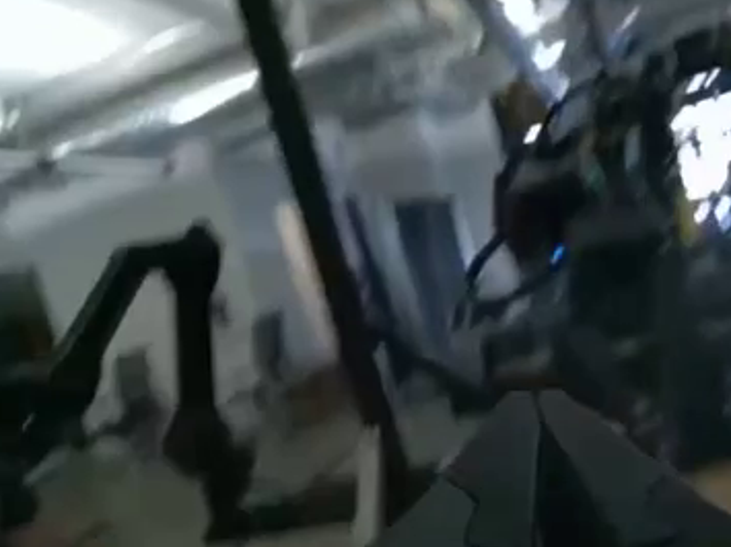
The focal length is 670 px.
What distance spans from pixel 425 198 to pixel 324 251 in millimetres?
3768

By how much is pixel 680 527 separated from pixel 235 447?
2.823 feet

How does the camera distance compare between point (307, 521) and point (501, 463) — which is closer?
point (501, 463)

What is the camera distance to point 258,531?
0.871 m

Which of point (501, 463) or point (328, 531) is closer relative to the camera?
point (501, 463)

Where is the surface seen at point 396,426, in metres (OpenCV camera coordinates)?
(0.038, 0.179, 0.774)

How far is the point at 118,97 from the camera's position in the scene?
172.24 inches

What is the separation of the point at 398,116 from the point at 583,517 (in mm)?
4515

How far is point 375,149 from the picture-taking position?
4.493 m

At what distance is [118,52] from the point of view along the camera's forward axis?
4.115 meters

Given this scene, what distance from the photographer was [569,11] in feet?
12.671

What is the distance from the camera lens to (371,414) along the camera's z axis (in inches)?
30.46

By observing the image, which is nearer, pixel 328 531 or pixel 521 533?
pixel 521 533

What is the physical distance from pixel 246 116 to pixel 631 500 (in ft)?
15.083

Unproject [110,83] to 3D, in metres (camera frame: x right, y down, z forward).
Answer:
(-1.507, -1.143, 4.378)

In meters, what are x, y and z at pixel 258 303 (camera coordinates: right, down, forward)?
(-0.665, 0.199, 4.479)

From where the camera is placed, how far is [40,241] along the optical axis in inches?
184.84

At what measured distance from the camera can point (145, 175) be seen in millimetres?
4642

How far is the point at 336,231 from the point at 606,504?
0.713m

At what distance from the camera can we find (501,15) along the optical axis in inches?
151.78

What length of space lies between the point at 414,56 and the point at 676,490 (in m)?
4.560
